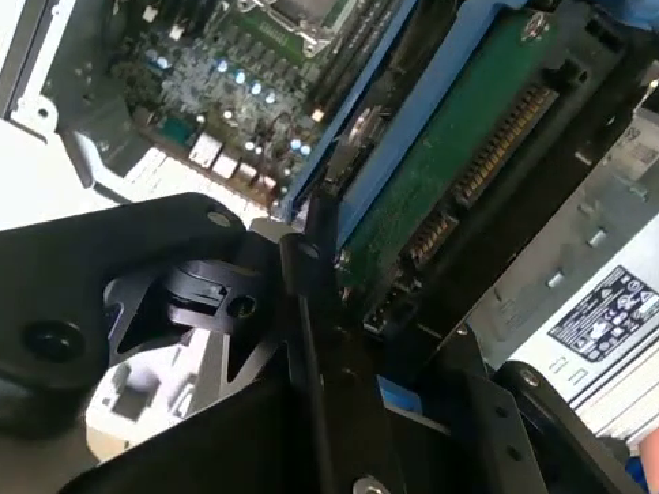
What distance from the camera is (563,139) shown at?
0.10 metres

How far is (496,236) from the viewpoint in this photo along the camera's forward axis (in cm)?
10.6

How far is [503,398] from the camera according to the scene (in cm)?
10.0

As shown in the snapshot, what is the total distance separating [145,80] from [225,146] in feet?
0.26

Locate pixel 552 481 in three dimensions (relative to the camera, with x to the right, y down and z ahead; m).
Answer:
(0.043, 0.046, 0.102)

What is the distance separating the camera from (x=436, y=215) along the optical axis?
10.8 cm

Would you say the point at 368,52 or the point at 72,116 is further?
the point at 368,52

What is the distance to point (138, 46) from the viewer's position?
1.343ft

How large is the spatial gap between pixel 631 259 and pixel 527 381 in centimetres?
25.8

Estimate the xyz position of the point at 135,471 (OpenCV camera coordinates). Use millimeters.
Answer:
(-23, 27, 64)

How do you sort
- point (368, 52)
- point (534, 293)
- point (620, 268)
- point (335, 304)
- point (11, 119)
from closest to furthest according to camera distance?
point (335, 304)
point (11, 119)
point (620, 268)
point (534, 293)
point (368, 52)

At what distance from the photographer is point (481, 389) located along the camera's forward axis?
3.95 inches

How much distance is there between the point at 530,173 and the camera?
0.10 metres

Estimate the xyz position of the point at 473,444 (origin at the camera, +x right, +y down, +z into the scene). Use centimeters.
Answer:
(2.4, 3.3, 8.9)

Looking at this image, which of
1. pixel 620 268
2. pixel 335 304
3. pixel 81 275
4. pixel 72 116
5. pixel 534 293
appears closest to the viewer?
pixel 81 275

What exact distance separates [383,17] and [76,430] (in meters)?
0.39

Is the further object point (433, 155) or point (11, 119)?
point (11, 119)

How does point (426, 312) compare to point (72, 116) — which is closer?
point (426, 312)

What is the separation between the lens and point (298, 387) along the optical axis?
0.272 ft

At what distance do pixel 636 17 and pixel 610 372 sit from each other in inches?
13.65

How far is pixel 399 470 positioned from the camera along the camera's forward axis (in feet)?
0.24

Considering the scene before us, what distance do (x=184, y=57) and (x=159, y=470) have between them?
0.40m

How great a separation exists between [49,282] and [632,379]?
1.318 ft
